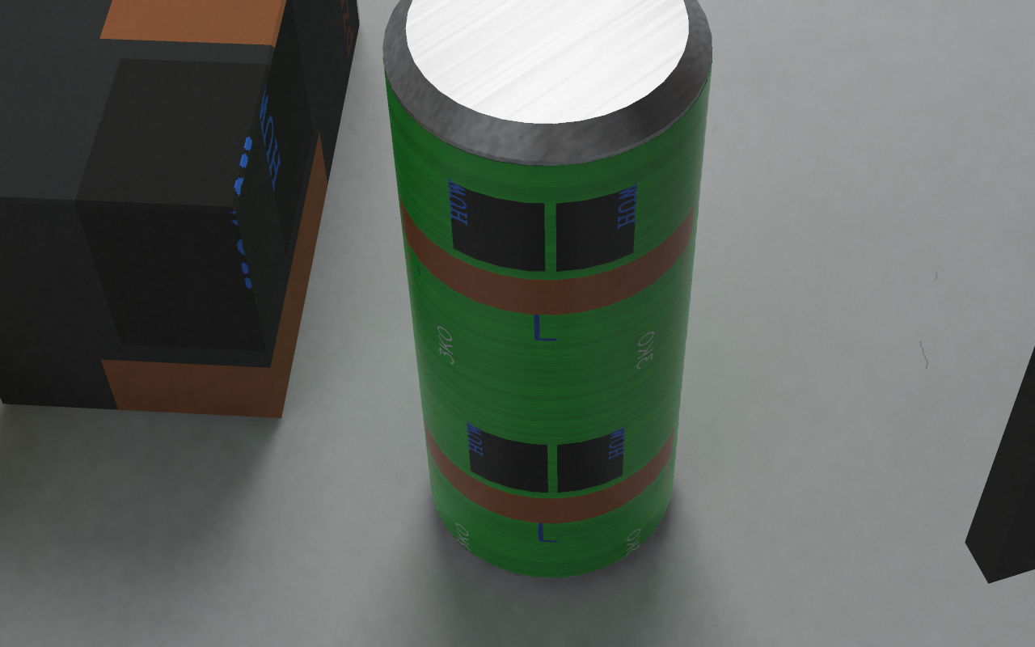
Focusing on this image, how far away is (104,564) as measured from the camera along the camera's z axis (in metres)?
0.36

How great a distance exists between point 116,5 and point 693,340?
15.1 cm

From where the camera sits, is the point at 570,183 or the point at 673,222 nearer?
the point at 570,183

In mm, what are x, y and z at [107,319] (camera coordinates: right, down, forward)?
(-87, -1, 363)

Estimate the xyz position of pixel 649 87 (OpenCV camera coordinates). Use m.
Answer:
(0.020, -0.036, 0.261)

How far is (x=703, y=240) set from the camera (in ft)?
1.37

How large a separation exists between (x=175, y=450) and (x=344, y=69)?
4.73 inches

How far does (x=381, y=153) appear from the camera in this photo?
44.0 centimetres

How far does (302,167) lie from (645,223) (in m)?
0.14

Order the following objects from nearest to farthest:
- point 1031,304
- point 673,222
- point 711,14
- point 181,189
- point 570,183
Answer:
point 570,183 → point 673,222 → point 181,189 → point 1031,304 → point 711,14

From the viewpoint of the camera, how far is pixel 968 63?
0.46 meters

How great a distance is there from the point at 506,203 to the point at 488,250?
0.01 metres

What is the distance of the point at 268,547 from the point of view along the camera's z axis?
36.7 centimetres

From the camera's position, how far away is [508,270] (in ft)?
0.92

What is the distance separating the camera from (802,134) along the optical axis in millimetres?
441

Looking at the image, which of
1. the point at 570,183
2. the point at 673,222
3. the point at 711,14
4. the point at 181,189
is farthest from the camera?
the point at 711,14

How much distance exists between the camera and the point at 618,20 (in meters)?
0.27

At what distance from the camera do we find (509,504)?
33.6cm

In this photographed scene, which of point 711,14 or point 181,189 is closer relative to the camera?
point 181,189

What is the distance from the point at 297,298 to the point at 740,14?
15.5 centimetres

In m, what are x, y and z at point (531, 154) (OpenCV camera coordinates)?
(0.002, -0.025, 0.257)

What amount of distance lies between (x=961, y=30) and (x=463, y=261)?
23.4 centimetres

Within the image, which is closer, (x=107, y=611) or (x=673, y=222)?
(x=673, y=222)
